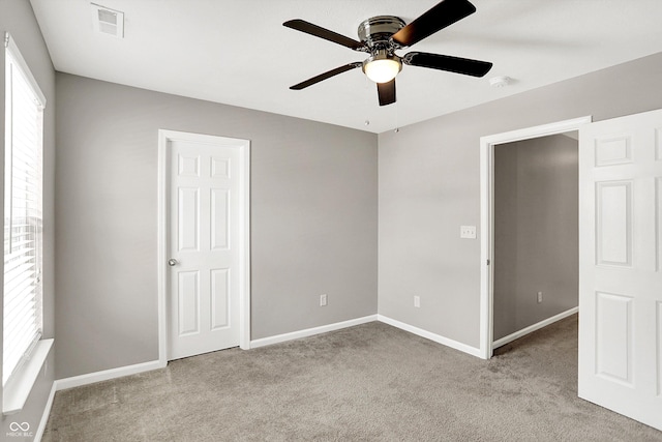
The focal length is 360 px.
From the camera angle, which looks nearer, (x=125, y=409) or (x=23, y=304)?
(x=23, y=304)

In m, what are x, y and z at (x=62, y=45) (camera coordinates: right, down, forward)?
(-1.74, -1.14, 2.33)

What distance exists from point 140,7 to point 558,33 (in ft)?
7.77

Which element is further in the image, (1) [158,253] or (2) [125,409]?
(1) [158,253]

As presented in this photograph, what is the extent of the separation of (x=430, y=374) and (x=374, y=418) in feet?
2.86

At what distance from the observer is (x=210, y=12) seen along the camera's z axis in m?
1.94

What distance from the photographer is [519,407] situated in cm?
255

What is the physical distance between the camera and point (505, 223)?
12.6 ft

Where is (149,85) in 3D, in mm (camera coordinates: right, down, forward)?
(-1526, -1139, 3018)

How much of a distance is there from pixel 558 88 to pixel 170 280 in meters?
3.71

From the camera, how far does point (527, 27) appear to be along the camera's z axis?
207 centimetres

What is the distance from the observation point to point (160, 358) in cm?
319

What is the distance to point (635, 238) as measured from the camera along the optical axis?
7.84 feet

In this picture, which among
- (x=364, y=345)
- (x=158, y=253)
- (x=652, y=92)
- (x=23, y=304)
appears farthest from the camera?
(x=364, y=345)

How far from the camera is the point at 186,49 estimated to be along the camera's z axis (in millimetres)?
2357

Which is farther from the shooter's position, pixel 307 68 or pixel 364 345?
pixel 364 345

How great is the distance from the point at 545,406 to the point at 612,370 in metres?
0.52

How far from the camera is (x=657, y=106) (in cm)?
238

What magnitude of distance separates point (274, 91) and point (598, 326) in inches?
123

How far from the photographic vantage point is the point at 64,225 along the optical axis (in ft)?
9.10

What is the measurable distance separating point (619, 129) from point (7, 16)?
3491 millimetres

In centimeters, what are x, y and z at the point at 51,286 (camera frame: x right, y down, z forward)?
(-205, 48, 262)

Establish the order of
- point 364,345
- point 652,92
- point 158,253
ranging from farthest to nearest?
1. point 364,345
2. point 158,253
3. point 652,92
